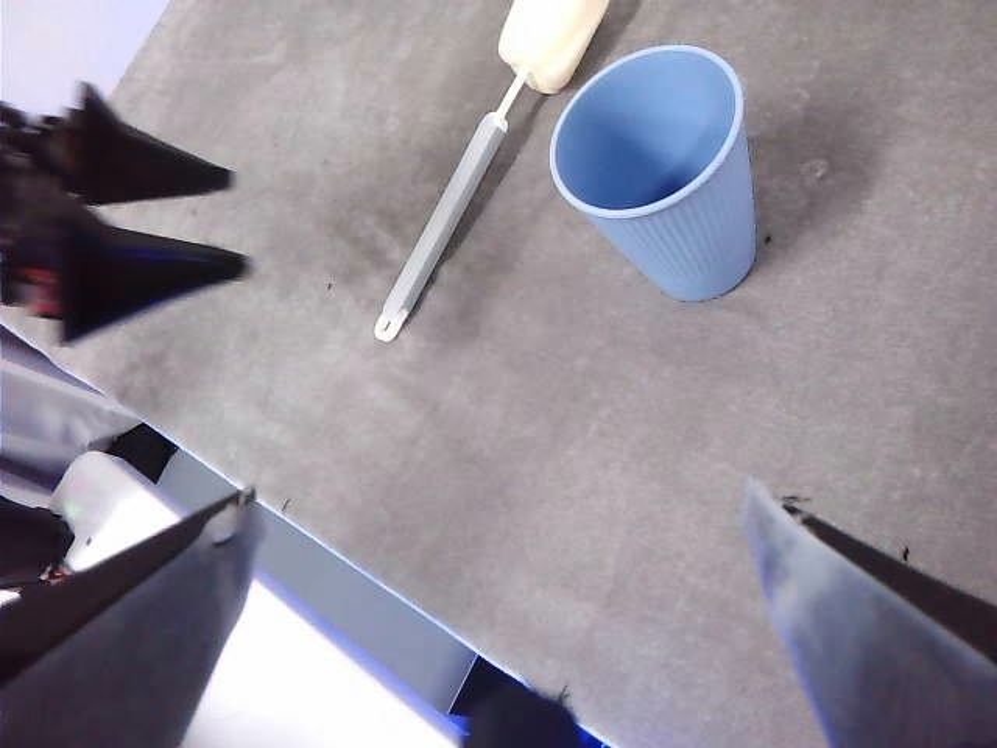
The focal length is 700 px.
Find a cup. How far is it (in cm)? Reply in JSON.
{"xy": [661, 156], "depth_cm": 35.5}
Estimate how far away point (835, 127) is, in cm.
36.7
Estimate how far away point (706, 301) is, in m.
0.366
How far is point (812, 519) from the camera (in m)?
0.098
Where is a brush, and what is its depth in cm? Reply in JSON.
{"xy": [444, 218], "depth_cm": 46.6}
